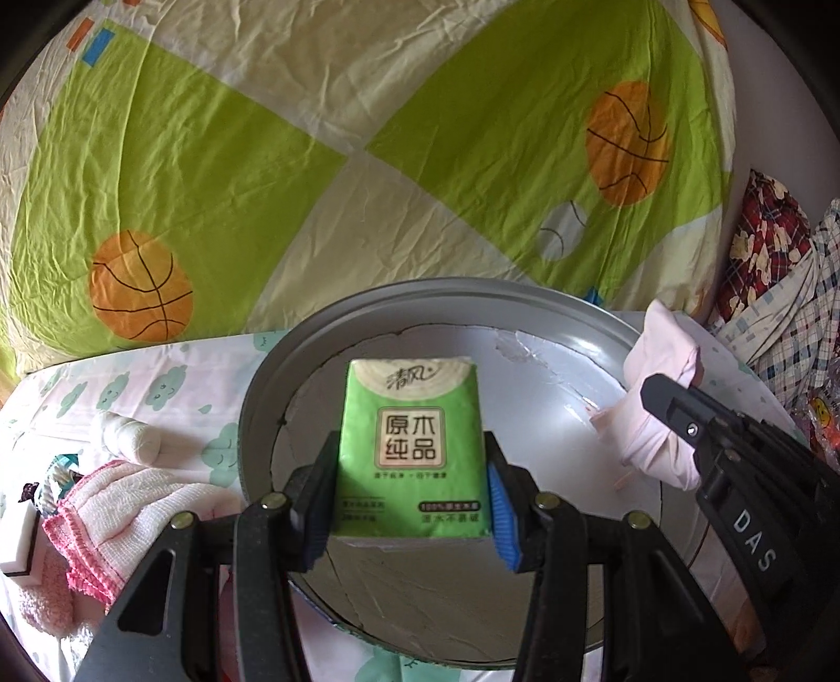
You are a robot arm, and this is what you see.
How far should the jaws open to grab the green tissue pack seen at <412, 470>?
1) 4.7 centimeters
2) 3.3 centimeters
1
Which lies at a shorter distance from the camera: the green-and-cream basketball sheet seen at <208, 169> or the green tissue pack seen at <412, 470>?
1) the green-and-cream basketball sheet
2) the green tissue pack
2
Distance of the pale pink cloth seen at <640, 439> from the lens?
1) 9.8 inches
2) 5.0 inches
2
